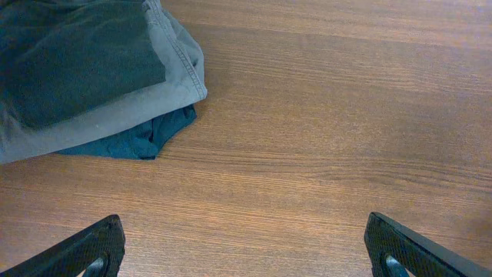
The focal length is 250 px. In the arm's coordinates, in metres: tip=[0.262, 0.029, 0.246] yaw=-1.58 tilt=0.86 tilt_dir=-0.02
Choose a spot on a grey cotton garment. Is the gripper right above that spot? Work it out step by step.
Grey cotton garment: at (115, 107)
Where the gripper would land: (242, 239)
Gap right in the picture ≈ -0.164 m
Gap up in the picture ≈ 0.151 m
Picture right, in the arm's axes = (cos(yaw), sin(yaw)) = (cos(-1.58), sin(-1.58)) = (-0.009, -1.000)
Picture up, in the arm's axes = (-sin(yaw), cos(yaw)) = (1.000, -0.009)
Move = gap right * picture right + gap up * picture up = -0.164 * (-0.009, -1.000) + 0.151 * (1.000, -0.009) = (0.152, 0.163) m
Goal = tip + move = (0.262, 0.029) + (0.152, 0.163) = (0.414, 0.192) m
Distance to move = sqrt(0.152^2 + 0.163^2) = 0.223 m
Lined up (within 0.02 m)? 0.223 >= 0.02, so no
